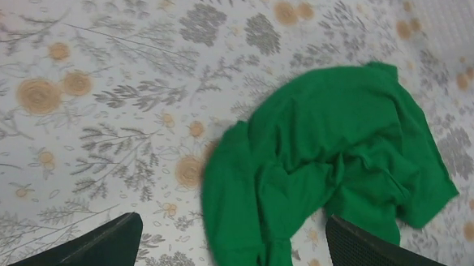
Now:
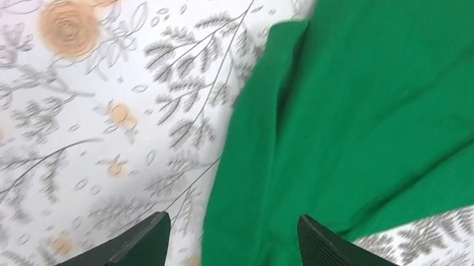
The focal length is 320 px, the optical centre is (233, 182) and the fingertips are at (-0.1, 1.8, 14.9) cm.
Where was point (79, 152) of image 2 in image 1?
out of view
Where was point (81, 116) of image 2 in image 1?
[16, 148]
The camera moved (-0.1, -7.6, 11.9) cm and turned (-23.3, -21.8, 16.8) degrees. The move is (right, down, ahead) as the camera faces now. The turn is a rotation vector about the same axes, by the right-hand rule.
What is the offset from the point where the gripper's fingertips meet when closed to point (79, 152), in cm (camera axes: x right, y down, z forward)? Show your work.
Match in image 1: out of view, so can't triangulate
Depth: about 23.8 cm
Right of the camera: about -11.6 cm
Down from the camera: about -2.3 cm
Offset = (right, down, depth) - fingertips = (-11.6, -2.3, 23.8) - (-0.1, 1.8, 14.9) = (-11.5, -4.1, 8.9) cm
Would the fingertips close on that exact spot? no
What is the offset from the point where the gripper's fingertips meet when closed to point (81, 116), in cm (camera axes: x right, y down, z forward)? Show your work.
Match in image 1: (16, 148)
Lens distortion: small
Corrected for the turn = (16, 148) rotated by (23.3, 21.8, -16.8) degrees = (133, 67)
Parallax in x = 133 - 81 = 52 px
Pixels from centre = 133 - 233 = -100 px
Depth = (focal length * move right - pixels from centre * move ahead) / parallax = (320 * (-0.1) - (-100) * 11.9) / 52 = (-32 - (-1190)) / 52 = 1158 / 52 = 22.3 cm
Right of the camera = (x - centre x) * depth / focal length = (81 - 233) * 22.3 / 320 = -10.6 cm
Down from the camera = (y - centre y) * depth / focal length = (116 - 182) * 22.3 / 320 = -4.6 cm
Offset = (right, down, depth) - fingertips = (-10.6, -4.6, 22.3) - (-0.1, 1.8, 14.9) = (-10.5, -6.4, 7.4) cm
Would the fingertips close on that exact spot? no
